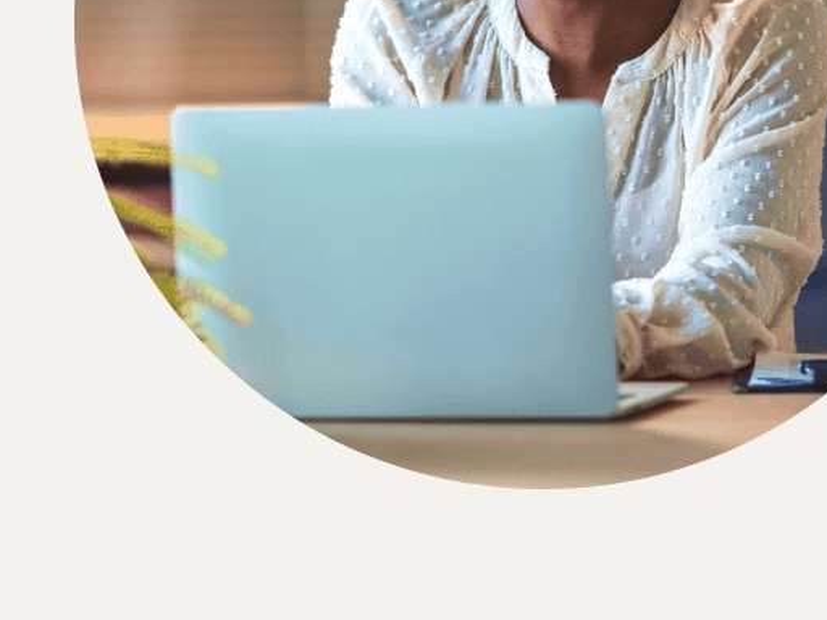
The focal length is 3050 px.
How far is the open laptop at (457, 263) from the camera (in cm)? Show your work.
Endpoints: (173, 112), (682, 385)
True span ≈ 41.9 cm
Span in the image = √((682 - 173)² + (385 - 112)²) = 578 px
Depth = focal length · true span / span in the image = 3050 · 41.9 / 578 = 221.1 cm
